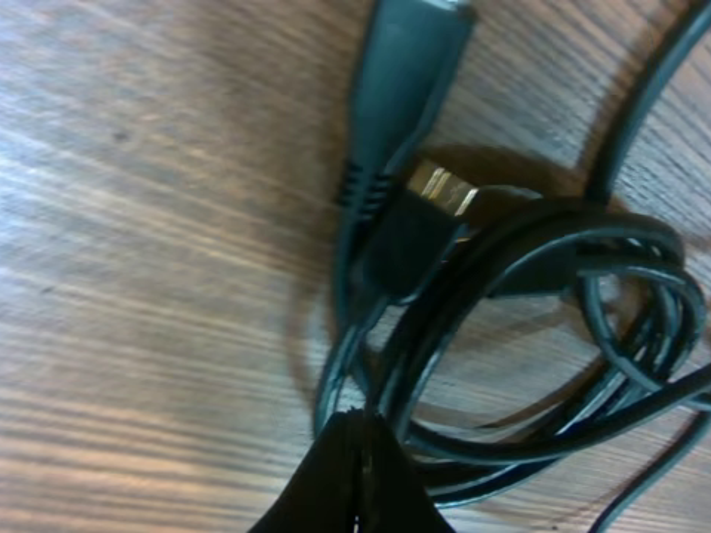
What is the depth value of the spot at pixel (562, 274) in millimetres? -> About 103 millimetres from the camera.
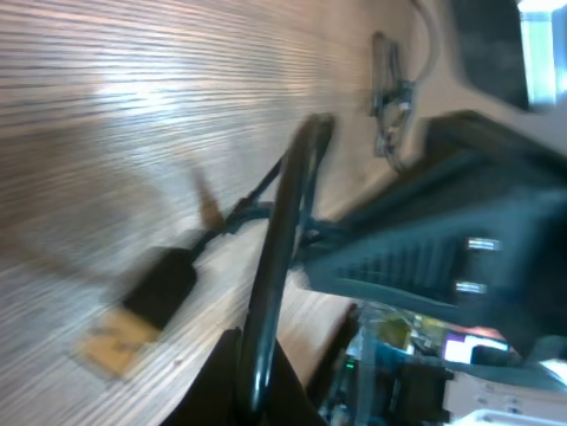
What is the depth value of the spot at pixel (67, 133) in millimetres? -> About 140 millimetres from the camera.
